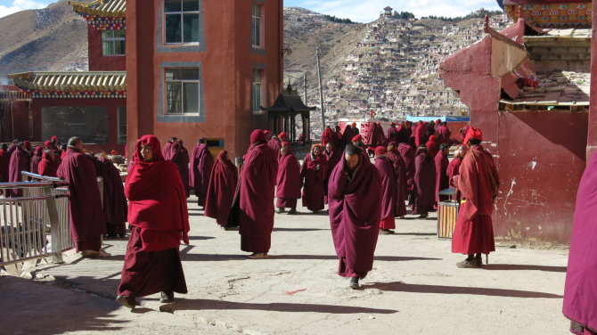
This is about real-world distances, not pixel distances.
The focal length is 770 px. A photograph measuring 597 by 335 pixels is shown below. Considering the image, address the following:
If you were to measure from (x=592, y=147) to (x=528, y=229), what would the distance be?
1715 millimetres

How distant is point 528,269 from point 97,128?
73.0 feet

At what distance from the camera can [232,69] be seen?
2398cm

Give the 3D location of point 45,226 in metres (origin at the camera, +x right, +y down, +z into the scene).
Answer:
(-3.16, 0.74, 9.67)

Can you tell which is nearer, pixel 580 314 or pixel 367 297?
pixel 580 314

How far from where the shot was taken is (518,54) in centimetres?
1283

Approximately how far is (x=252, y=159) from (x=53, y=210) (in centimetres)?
263

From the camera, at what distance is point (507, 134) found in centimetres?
1111

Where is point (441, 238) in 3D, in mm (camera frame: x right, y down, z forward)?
(2226, 1103, 12016)

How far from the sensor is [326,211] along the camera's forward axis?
16141mm

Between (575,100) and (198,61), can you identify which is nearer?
(575,100)

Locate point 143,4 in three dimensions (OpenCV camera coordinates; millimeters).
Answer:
(-4985, -5214, 24750)

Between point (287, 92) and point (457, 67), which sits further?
point (287, 92)

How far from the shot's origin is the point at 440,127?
90.1ft

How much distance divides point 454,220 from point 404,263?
2.20 meters

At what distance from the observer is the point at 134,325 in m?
6.91

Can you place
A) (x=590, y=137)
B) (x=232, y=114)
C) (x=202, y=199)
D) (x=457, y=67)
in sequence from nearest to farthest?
(x=590, y=137), (x=457, y=67), (x=202, y=199), (x=232, y=114)

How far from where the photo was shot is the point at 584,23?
51.8 ft

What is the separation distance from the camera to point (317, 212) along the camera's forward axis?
15836 millimetres

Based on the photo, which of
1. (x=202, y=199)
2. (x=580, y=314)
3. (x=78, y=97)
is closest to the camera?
(x=580, y=314)

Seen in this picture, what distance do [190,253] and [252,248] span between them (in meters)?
1.05

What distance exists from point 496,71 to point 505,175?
5.15 ft

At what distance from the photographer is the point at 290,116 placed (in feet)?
91.5
